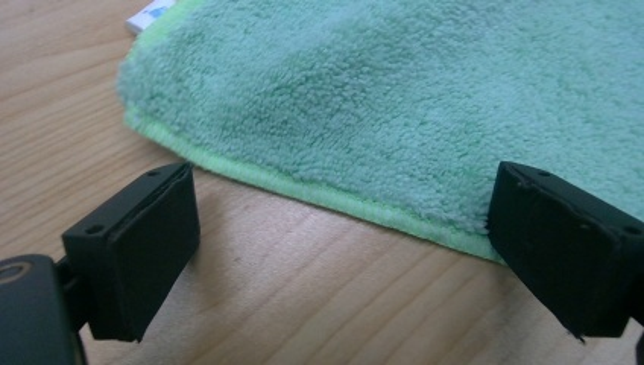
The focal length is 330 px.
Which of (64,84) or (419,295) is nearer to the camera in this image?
(419,295)

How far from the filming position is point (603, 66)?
0.362 feet

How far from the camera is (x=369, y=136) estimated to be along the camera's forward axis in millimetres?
98

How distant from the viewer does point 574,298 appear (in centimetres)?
6.4

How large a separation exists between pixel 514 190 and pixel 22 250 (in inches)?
5.43

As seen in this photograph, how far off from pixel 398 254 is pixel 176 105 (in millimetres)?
79

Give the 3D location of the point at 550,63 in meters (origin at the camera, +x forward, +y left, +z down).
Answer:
(0.110, -0.078, -0.040)

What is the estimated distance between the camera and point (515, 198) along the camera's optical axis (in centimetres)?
7.9

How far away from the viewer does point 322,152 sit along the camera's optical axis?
0.096 metres

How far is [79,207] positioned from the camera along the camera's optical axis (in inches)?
4.00

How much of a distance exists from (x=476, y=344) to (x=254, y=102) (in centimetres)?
9.2

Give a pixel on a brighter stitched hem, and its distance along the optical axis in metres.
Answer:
[319, 196], 0.096 metres

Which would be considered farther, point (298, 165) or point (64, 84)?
point (64, 84)

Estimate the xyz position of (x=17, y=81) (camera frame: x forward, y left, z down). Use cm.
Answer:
(11.8, 11.0, -3.6)

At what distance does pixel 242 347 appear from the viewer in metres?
0.088

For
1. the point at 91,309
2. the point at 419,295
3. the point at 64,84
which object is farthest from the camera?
the point at 64,84

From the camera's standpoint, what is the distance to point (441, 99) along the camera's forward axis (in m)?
0.102

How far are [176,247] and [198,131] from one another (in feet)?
0.119
